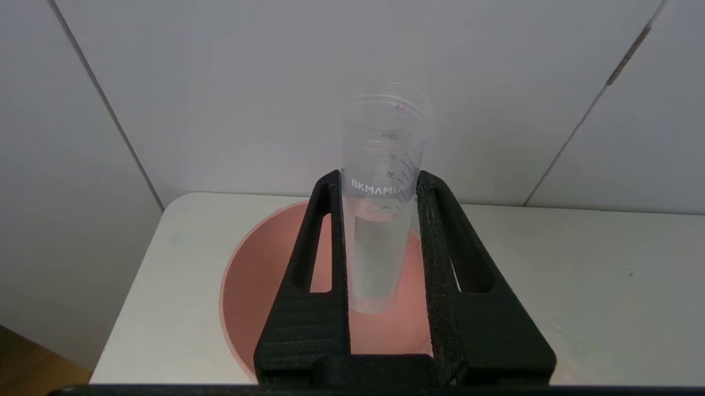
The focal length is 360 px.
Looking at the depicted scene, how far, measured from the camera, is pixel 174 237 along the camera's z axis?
1.150 feet

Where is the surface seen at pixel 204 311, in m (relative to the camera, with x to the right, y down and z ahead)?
(-0.124, 0.100, 0.305)

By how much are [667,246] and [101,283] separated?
733 mm

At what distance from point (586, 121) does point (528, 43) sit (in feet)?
0.350

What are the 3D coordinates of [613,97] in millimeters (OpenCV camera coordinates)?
(218, -81, 290)

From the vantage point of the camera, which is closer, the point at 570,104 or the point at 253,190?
the point at 570,104

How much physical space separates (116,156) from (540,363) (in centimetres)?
37.1

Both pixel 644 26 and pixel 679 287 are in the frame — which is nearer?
pixel 644 26

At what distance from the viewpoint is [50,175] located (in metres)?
0.344

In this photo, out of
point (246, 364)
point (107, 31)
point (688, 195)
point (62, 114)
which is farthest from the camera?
point (688, 195)

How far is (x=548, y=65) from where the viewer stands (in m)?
0.266

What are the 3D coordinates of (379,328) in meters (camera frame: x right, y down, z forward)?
(0.025, 0.107, 0.286)

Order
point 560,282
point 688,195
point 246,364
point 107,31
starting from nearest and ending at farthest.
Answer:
point 246,364
point 107,31
point 560,282
point 688,195

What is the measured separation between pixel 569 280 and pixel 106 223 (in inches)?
19.77

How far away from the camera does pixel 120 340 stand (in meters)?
0.285

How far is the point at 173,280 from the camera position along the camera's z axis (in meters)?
0.321

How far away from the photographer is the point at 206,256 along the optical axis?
0.338 m

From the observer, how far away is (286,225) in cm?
28.4

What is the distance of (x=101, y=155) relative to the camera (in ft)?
1.069

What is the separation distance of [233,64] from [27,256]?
43.6 centimetres

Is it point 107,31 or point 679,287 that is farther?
point 679,287

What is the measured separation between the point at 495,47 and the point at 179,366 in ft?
1.113

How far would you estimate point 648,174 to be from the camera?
0.362 metres
